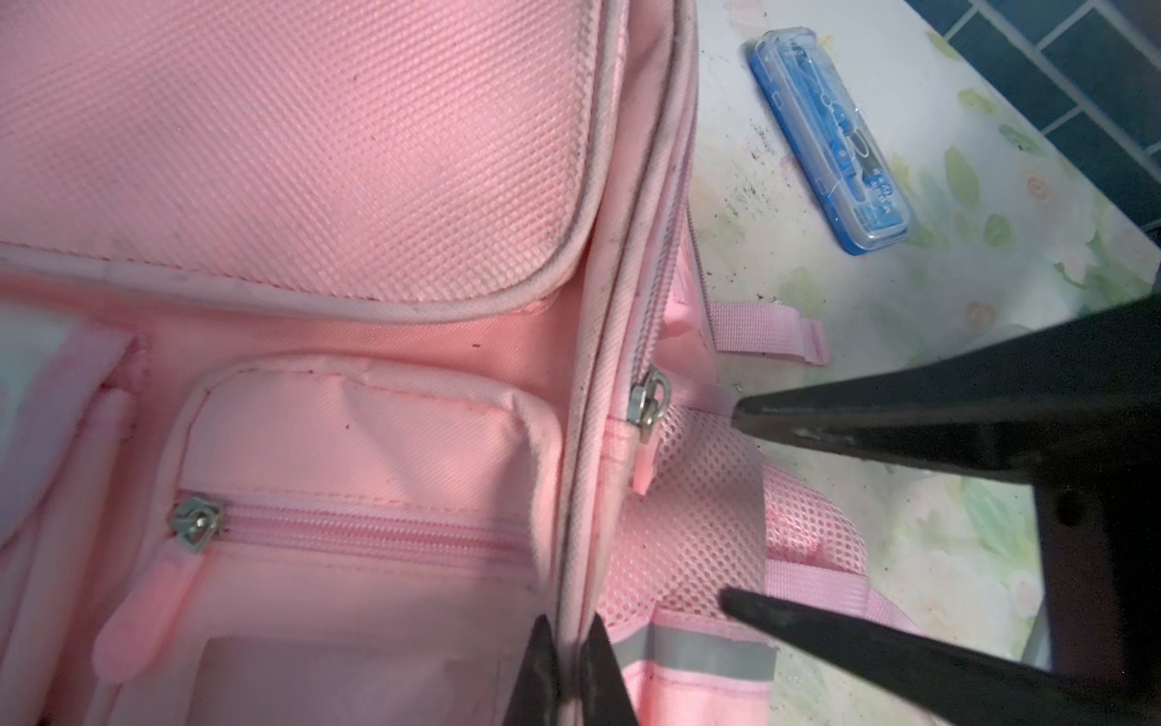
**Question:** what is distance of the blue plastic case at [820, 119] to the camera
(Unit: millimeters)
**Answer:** about 271 millimeters

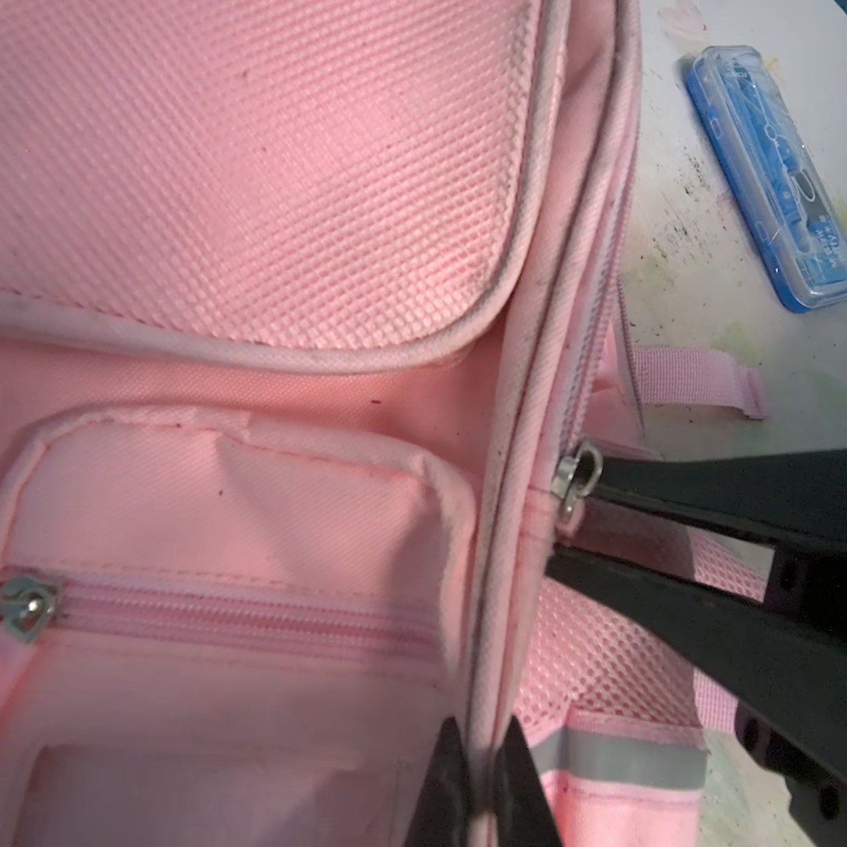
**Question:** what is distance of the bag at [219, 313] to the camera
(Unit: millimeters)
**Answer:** about 88 millimeters

